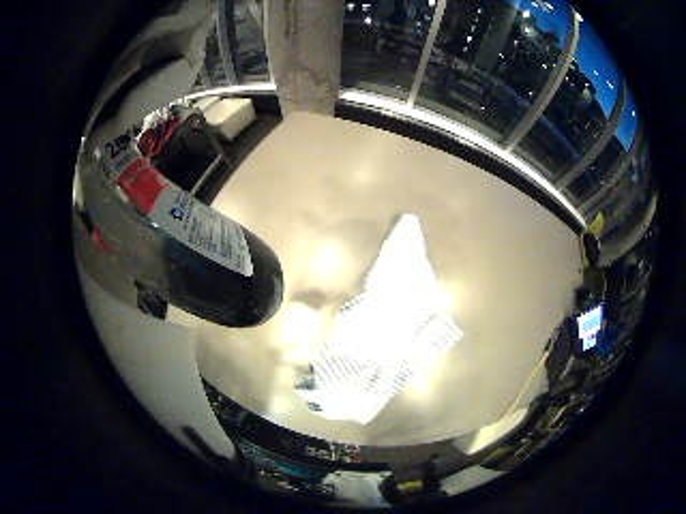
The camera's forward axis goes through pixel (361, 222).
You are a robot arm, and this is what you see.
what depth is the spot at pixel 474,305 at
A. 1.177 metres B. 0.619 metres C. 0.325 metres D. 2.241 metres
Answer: C
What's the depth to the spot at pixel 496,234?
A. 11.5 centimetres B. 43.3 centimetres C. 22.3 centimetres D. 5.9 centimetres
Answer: B
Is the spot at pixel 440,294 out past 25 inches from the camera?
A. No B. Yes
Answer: A
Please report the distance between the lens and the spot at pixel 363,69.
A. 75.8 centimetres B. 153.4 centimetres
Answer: B
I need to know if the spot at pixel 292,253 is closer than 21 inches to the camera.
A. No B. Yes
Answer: B
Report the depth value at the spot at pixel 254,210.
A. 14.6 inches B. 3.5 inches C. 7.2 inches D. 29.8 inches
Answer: A
